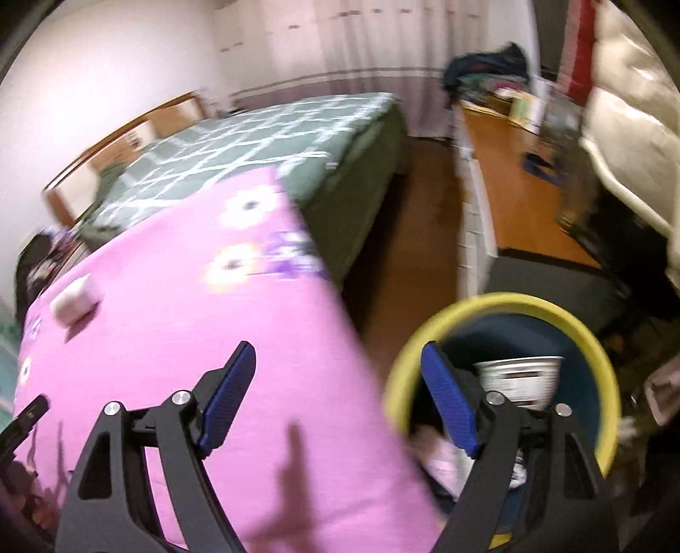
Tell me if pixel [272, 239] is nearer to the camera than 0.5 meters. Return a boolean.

true

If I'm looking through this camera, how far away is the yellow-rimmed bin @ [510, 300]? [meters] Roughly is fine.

0.21 meters

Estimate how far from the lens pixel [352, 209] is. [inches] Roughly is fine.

37 inches

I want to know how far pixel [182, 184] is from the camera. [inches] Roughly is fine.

38 inches

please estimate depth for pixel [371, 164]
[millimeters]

1099 millimeters

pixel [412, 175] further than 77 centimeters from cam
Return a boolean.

true

